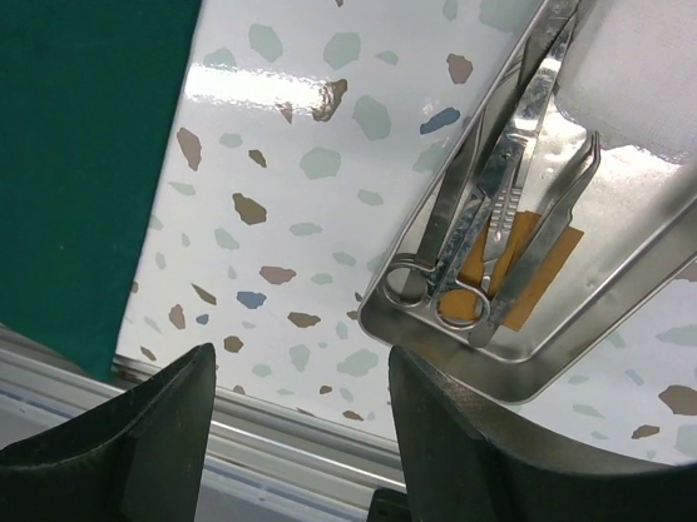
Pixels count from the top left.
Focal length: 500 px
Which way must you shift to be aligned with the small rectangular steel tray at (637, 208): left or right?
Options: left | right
right
